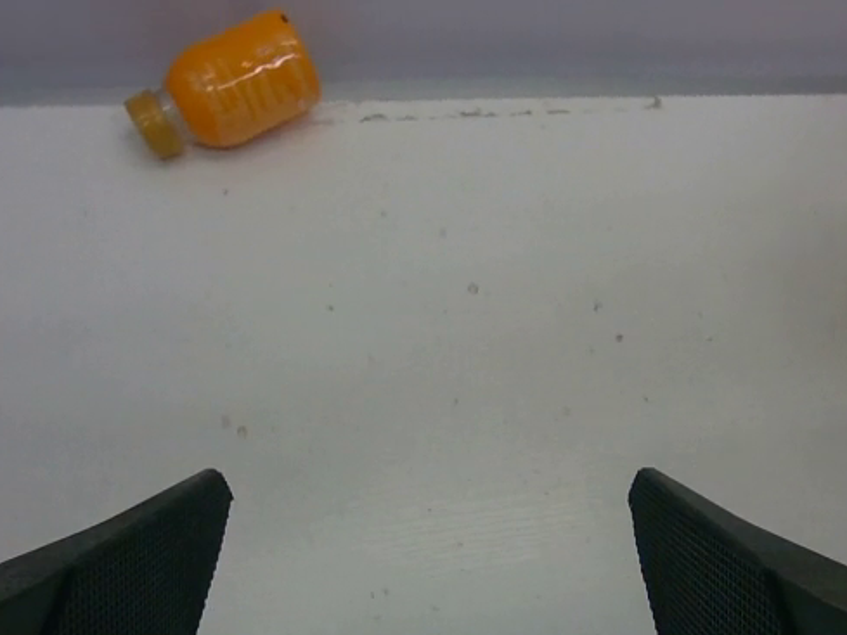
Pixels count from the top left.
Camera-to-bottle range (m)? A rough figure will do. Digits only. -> 0.42
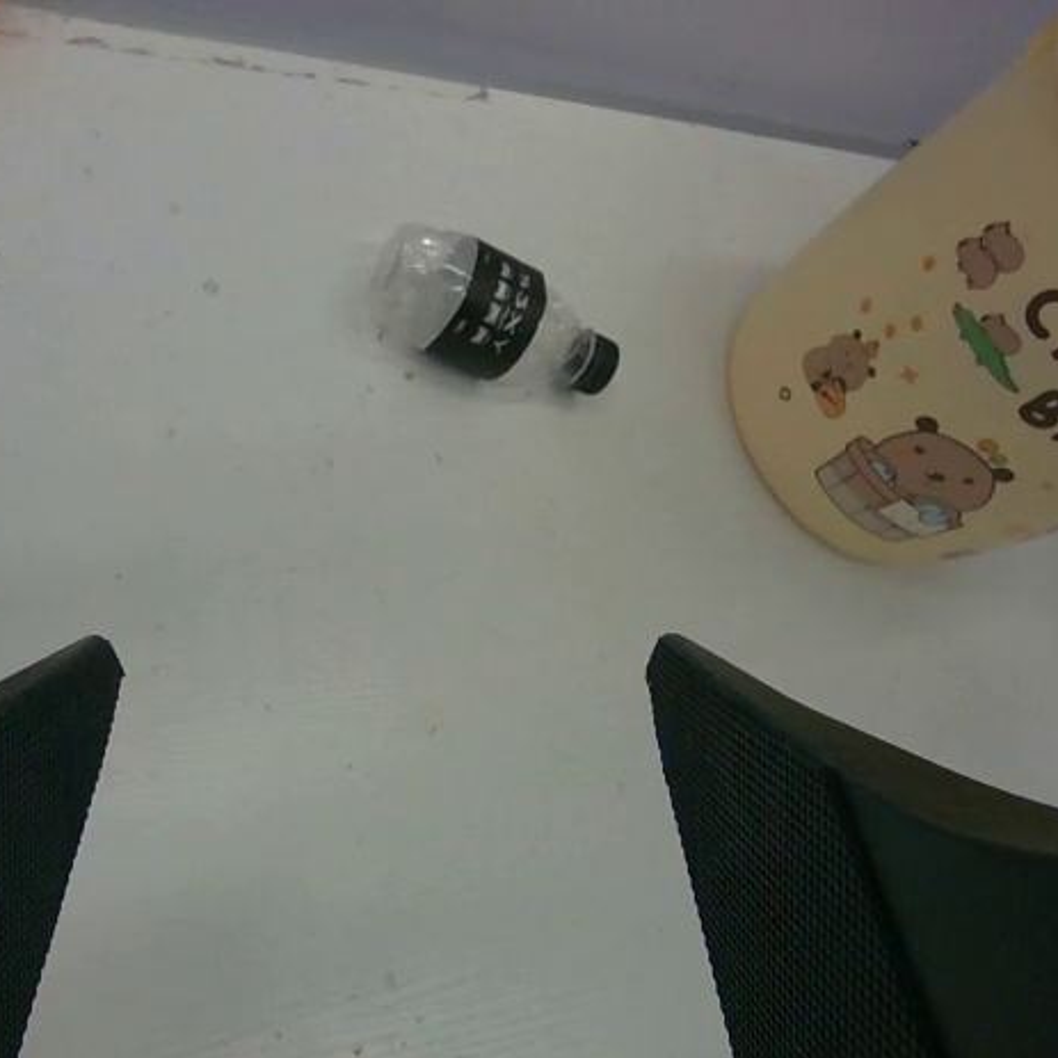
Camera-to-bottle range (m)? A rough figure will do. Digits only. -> 0.43
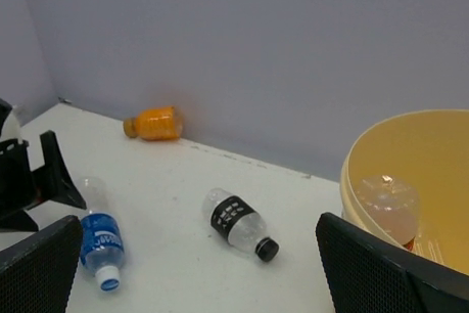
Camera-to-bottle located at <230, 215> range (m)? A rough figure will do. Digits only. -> 0.58
